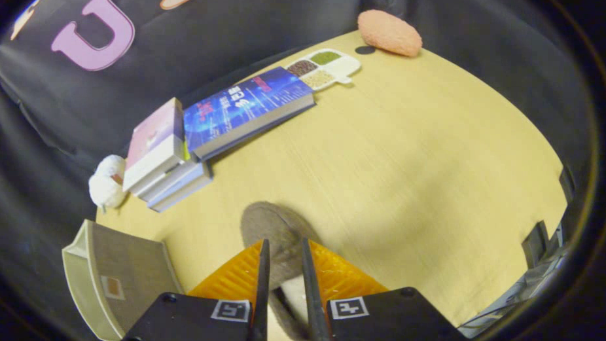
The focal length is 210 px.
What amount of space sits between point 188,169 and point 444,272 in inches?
18.14

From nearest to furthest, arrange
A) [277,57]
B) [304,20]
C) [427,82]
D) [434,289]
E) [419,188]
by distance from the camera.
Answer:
[434,289], [419,188], [427,82], [304,20], [277,57]

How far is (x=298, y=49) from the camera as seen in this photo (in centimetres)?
68.5

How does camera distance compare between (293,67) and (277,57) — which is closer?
(293,67)

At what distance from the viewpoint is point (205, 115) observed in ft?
1.369

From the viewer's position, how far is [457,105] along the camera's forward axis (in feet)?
1.080

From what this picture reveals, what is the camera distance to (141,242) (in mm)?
279

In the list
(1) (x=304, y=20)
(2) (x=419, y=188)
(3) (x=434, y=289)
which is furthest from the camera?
(1) (x=304, y=20)

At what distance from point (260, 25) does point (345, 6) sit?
0.329 meters

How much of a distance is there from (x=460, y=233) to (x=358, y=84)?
0.388 metres

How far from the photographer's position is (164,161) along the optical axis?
0.328 meters

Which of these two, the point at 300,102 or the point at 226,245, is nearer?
the point at 226,245

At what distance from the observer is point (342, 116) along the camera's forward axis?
39.0cm

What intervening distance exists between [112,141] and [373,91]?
97.2 centimetres

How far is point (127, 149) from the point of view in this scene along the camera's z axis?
2.279 ft

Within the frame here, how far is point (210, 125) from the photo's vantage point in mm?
389

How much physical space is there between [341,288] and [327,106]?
0.393 meters

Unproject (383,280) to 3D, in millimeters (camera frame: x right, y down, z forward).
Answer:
(103, 157, 223)

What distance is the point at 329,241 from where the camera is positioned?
273mm

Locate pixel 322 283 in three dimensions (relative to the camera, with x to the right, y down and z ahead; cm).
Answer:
(1.1, 6.4, 9.3)

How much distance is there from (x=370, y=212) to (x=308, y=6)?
2.423ft

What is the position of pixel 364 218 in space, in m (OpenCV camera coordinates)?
(0.084, 0.075, 0.276)

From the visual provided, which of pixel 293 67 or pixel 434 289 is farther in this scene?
pixel 293 67
